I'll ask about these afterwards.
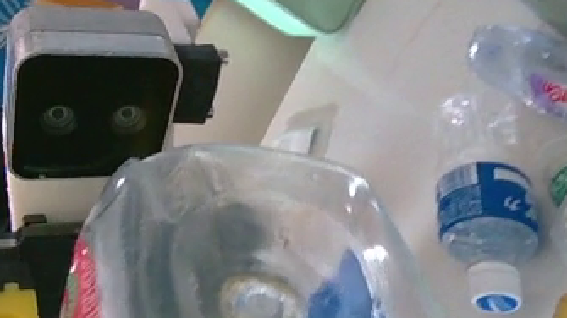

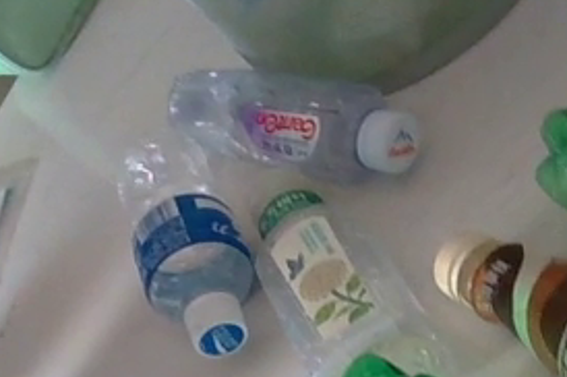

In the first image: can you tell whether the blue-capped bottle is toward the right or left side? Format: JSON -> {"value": "right"}
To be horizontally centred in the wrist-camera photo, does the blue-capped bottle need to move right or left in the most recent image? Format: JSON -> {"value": "right"}
